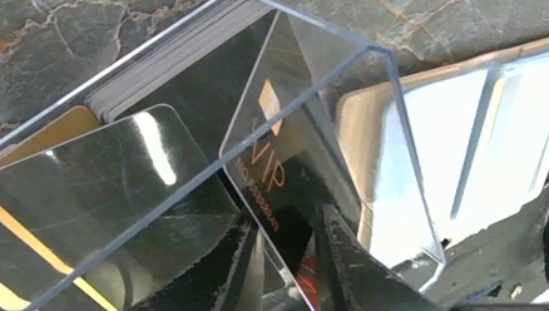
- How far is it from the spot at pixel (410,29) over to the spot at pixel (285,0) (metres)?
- approximately 0.059 m
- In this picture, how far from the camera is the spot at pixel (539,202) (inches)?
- approximately 12.9 in
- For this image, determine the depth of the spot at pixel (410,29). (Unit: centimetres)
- approximately 20.4 cm
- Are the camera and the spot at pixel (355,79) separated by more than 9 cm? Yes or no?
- yes
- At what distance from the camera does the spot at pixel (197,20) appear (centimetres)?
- approximately 15.6 cm
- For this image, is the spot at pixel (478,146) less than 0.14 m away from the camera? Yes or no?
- no
